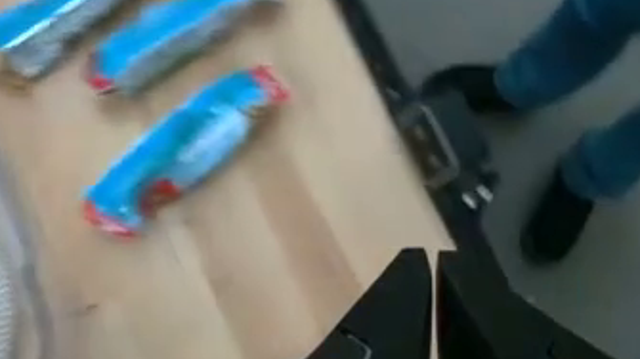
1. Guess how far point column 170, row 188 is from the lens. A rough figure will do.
0.34 metres
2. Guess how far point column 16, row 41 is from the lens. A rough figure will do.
0.34 metres
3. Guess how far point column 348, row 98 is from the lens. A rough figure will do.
0.39 metres
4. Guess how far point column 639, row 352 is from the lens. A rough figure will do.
1.24 metres
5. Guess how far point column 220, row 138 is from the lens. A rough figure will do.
0.35 metres
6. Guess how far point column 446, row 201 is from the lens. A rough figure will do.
0.38 metres
